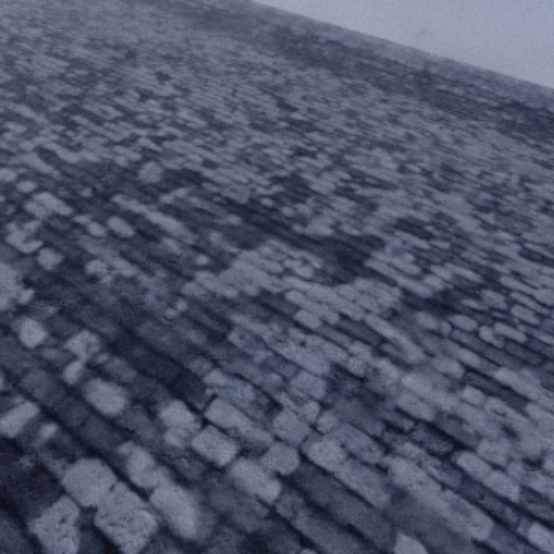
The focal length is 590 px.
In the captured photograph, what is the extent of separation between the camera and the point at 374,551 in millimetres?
3994

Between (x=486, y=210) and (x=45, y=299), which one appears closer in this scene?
(x=45, y=299)

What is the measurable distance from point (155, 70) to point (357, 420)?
6.23 metres

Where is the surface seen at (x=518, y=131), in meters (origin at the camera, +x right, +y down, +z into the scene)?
(3.13, -2.01, 8.50)

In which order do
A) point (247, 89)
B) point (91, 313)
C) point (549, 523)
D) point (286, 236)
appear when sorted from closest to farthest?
point (549, 523) < point (91, 313) < point (286, 236) < point (247, 89)

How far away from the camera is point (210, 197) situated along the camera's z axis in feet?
20.7

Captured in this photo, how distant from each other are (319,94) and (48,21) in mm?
5060

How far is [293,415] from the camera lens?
4538mm

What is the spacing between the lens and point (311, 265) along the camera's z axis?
5747 millimetres

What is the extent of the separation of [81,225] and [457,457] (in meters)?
3.72

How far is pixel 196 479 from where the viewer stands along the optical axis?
4061 millimetres

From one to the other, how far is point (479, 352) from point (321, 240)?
5.56 feet

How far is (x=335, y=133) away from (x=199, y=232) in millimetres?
2864

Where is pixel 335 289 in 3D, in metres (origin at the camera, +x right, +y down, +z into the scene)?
(0.48, 0.08, 5.56)

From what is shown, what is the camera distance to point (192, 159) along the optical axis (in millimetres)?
6834

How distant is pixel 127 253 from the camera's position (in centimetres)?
544

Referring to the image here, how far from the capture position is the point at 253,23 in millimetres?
10296

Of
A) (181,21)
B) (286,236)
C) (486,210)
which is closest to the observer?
(286,236)

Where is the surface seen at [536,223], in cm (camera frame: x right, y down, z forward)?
(264, -62, 686)

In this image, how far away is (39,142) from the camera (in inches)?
261

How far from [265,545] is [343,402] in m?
1.22

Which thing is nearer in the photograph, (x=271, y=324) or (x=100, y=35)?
(x=271, y=324)

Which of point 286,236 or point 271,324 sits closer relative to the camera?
point 271,324
